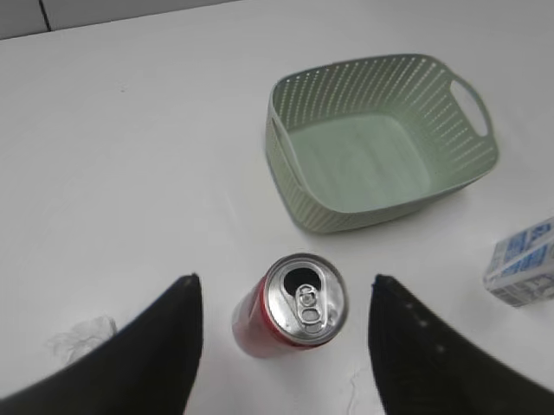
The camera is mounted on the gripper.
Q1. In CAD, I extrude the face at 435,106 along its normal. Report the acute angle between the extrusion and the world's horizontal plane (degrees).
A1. ~8°.

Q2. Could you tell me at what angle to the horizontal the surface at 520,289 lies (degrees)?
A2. ~88°.

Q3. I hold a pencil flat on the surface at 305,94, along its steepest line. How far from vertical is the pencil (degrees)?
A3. ~7°.

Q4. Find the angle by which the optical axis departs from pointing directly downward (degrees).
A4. ~26°.

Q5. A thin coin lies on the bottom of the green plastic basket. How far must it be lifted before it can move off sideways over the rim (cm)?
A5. ~9 centimeters.

